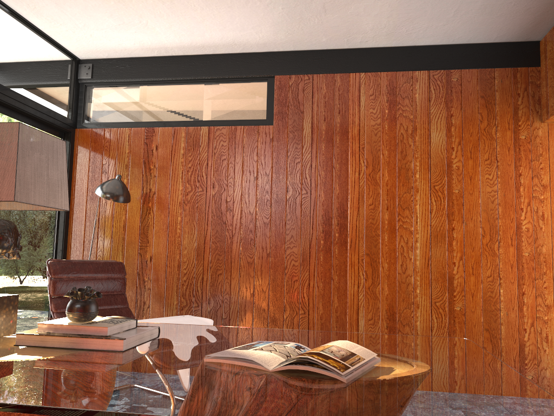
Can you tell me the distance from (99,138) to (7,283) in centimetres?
134

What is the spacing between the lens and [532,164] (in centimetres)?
347

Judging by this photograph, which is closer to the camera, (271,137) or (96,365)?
(96,365)

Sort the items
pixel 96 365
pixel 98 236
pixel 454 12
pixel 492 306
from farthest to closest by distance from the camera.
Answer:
pixel 98 236, pixel 492 306, pixel 454 12, pixel 96 365

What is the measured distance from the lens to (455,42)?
11.9 feet

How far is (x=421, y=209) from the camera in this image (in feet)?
11.7

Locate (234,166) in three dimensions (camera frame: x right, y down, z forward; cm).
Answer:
(-34, -33, 380)

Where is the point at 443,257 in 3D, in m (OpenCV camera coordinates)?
(1.22, 0.36, 3.49)

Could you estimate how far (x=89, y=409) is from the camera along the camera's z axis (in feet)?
3.00

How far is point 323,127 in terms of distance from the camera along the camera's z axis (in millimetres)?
3729

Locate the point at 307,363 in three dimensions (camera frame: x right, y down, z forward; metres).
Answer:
(0.08, 0.40, 1.25)

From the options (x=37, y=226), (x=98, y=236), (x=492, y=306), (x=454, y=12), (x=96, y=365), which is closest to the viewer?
(x=96, y=365)

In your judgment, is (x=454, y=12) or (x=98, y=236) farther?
(x=98, y=236)

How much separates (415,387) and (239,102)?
10.2ft

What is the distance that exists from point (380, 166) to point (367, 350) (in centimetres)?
238

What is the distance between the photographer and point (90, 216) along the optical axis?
12.9 ft

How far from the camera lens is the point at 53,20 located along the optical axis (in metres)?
3.43

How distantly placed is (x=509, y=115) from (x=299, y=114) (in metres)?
1.56

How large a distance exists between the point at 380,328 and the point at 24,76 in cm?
315

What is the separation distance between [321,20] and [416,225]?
161cm

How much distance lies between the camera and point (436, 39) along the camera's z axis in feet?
11.7

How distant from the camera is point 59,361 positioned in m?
1.31

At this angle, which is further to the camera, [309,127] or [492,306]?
[309,127]
